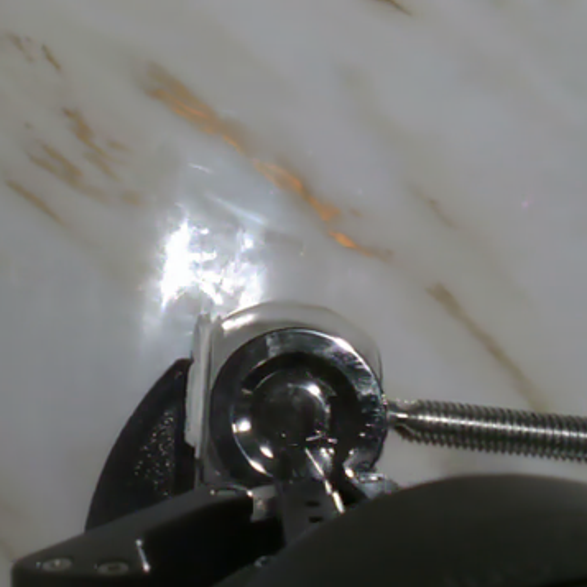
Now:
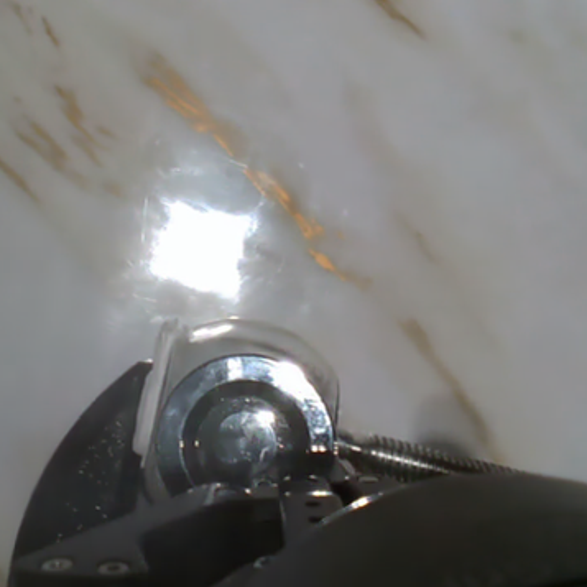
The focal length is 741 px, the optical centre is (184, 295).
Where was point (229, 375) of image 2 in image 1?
[270, 352]
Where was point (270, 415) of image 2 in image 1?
[316, 385]
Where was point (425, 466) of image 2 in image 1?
[472, 423]
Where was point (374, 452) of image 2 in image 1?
[420, 417]
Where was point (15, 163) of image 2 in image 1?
[33, 186]
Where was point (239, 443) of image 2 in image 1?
[289, 415]
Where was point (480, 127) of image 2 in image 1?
[475, 92]
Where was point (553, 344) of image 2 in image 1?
[578, 290]
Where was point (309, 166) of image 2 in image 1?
[316, 151]
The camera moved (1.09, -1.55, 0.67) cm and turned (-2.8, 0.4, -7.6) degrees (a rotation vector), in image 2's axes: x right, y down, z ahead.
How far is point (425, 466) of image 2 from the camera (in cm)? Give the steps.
Same point in image 1: (472, 423)
Lens distortion: small
Corrected for the turn = (472, 423) rotated by (2.8, -0.4, 7.6) degrees = (447, 422)
Shift in y = 422 - 466 = -44 px
Pixels from centre = 422 - 295 = 127 px
Depth = (focal length * move down - pixels from centre * move ahead) / shift = (741 * (-1.55) - 127 * 0.67) / (-44) = (-1148.55 - 85.09) / (-44) = -1233.64 / (-44) = 28.0 cm
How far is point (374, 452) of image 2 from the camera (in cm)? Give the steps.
Same point in image 1: (420, 417)
Lens distortion: small
Corrected for the turn = (420, 417) rotated by (2.8, -0.4, 7.6) degrees = (397, 409)
Shift in y = 409 - 452 = -43 px
Pixels from centre = 409 - 295 = 114 px
Depth = (focal length * move down - pixels from centre * move ahead) / shift = (741 * (-1.55) - 114 * 0.67) / (-43) = (-1148.55 - 76.38) / (-43) = -1224.93 / (-43) = 28.5 cm
